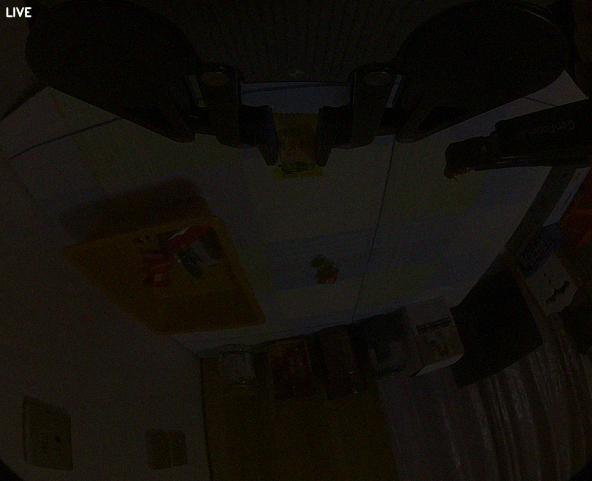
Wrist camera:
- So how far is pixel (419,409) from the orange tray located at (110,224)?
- 1714mm.
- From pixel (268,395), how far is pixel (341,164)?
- 670mm.
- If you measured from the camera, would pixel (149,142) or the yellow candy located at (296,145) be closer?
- The yellow candy located at (296,145).
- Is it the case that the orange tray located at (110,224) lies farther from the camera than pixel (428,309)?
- No.
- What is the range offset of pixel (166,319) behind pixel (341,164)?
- 127mm.
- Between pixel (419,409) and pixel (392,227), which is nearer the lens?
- Pixel (392,227).
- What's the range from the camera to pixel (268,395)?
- 668mm.
